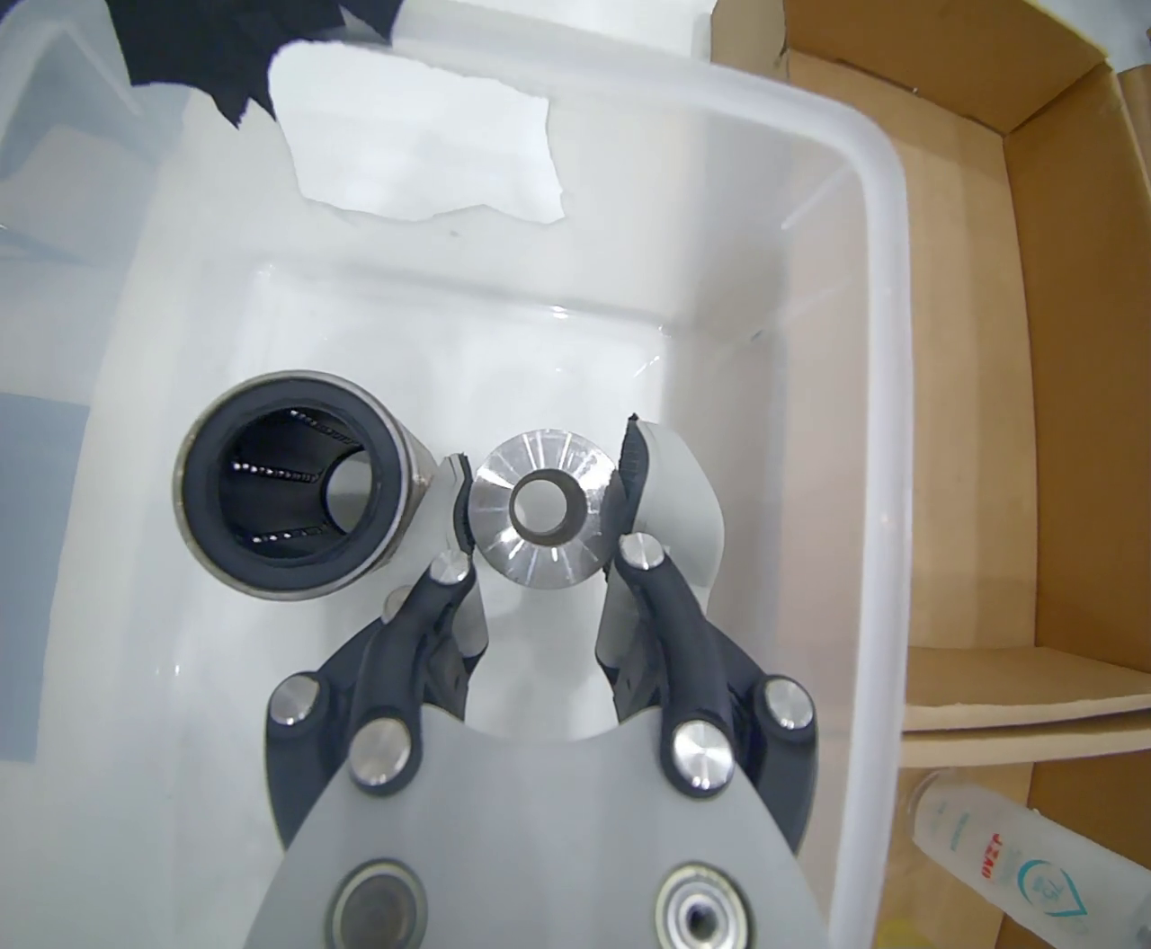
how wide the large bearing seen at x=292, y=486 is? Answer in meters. The true width of the large bearing seen at x=292, y=486 is 0.051m.
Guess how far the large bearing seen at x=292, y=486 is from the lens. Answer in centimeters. Along the camera's viewing axis, the large bearing seen at x=292, y=486 is 12.9cm out.
